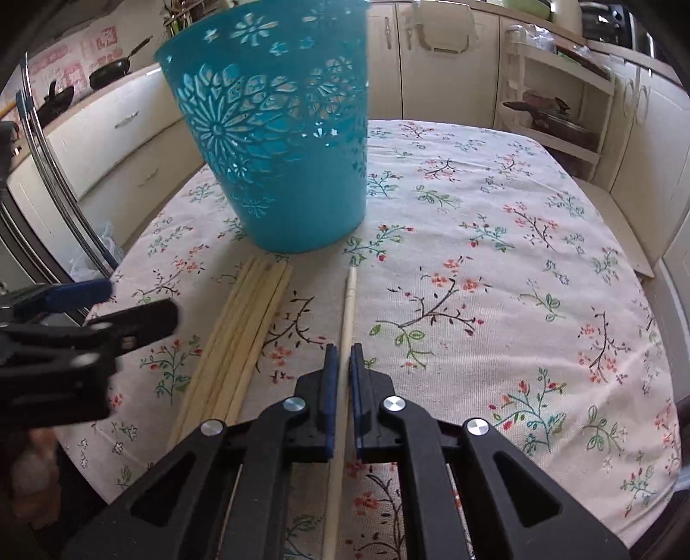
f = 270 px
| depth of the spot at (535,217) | 179 mm |
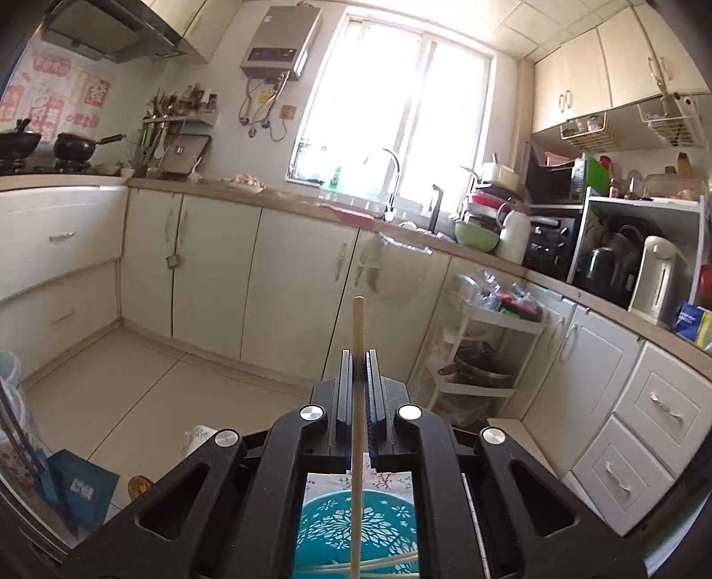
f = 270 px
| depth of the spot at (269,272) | 1000 mm |
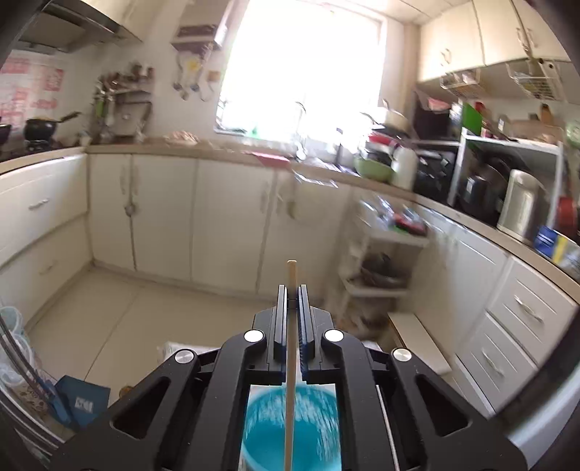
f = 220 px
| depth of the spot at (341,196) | 1019 mm |
